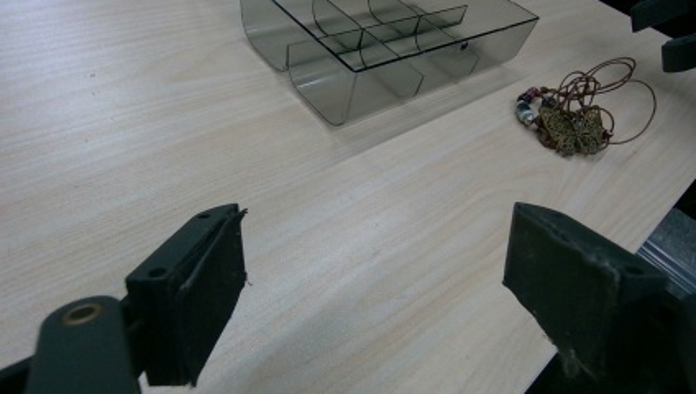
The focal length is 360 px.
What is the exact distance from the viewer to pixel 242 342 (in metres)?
0.13

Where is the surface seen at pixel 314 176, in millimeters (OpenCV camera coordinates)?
(-18, -11, 191)

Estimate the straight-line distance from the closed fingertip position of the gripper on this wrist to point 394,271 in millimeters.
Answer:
59

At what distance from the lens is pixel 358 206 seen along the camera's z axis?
18.4 centimetres

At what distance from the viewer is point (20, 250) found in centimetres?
14.0

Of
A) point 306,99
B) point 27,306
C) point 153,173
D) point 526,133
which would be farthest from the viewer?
point 526,133

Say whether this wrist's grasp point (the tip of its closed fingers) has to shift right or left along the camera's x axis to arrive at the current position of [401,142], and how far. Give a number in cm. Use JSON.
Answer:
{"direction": "right", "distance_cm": 2.3}

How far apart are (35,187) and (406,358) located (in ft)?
0.58

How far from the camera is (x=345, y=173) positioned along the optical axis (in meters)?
0.20

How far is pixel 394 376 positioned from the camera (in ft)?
0.45

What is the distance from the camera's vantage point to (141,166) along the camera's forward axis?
17.5 centimetres

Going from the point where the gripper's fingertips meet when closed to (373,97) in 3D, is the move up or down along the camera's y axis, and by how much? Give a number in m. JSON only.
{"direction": "up", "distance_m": 0.066}

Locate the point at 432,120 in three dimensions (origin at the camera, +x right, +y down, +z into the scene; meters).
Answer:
(0.056, -0.051, 0.239)

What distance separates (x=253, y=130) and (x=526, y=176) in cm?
16.8

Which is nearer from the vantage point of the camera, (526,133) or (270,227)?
(270,227)

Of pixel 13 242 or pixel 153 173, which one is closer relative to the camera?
pixel 13 242

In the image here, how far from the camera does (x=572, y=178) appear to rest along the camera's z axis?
0.749 ft

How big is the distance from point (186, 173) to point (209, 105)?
2.09 inches

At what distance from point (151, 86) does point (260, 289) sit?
0.479ft

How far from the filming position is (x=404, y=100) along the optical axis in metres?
0.24

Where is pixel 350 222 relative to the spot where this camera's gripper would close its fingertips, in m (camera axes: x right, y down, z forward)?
(-0.008, 0.005, 0.063)

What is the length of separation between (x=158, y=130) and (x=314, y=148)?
84mm

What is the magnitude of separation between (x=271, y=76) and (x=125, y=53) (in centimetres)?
9.2

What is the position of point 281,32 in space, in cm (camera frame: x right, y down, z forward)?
(-4.0, -9.9, 21.3)

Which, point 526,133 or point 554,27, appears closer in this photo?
point 526,133

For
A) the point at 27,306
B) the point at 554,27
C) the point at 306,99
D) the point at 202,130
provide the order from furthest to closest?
the point at 554,27, the point at 306,99, the point at 202,130, the point at 27,306

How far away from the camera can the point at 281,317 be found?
143 millimetres
